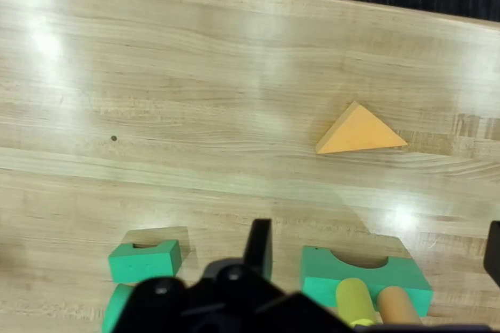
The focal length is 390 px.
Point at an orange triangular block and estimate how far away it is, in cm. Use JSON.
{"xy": [358, 133], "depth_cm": 43.8}
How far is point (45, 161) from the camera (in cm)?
47.2
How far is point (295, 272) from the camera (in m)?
0.54
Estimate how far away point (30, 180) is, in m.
0.48
